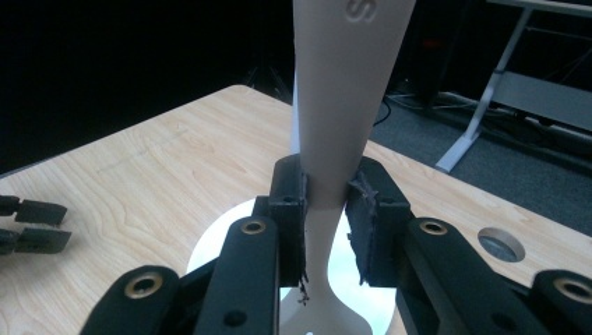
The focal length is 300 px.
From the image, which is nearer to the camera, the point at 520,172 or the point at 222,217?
the point at 222,217

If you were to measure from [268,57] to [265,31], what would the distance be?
0.132m

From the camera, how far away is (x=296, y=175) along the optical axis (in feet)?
0.289

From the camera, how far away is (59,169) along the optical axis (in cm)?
43.4

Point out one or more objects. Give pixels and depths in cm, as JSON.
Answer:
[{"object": "handle", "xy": [342, 105], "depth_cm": 6.9}]

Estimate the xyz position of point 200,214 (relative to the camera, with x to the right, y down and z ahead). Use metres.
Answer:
(-0.119, 0.059, 0.378)

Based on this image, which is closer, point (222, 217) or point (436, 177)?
point (222, 217)

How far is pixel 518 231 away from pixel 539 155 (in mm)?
1515

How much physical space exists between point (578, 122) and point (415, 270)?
67.09 inches

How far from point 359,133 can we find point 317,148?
0.038 feet

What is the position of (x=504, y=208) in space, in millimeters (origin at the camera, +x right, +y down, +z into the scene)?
(281, 56, 404)

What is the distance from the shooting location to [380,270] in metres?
0.079

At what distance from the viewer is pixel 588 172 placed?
56.61 inches

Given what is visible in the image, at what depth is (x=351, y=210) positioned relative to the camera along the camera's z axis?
0.093 metres

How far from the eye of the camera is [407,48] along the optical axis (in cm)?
197.2

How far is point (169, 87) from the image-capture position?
4.544 feet

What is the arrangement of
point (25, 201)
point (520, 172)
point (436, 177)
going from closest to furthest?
point (25, 201), point (436, 177), point (520, 172)

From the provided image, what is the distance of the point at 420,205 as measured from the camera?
15.87 inches
